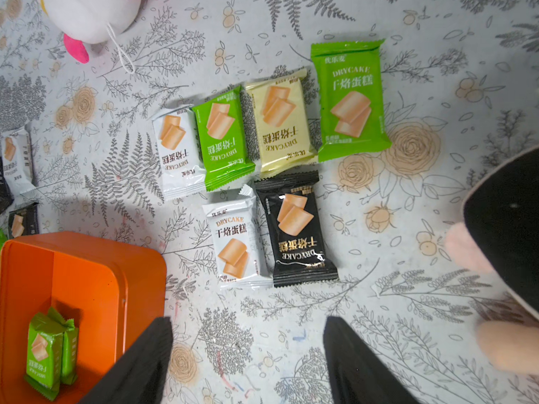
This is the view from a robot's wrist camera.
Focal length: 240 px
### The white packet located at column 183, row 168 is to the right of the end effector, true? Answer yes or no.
no

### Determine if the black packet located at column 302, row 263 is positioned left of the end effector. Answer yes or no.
no

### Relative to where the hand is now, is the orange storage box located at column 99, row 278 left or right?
left

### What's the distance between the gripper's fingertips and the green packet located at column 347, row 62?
18.4 centimetres

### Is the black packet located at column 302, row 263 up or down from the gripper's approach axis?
down

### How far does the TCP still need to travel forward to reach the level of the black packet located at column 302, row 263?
9.0 centimetres

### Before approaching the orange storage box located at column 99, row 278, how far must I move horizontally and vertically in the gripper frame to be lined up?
18.3 centimetres to the left, then 13.1 centimetres down

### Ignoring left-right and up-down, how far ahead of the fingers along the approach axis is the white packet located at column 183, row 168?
16.1 centimetres

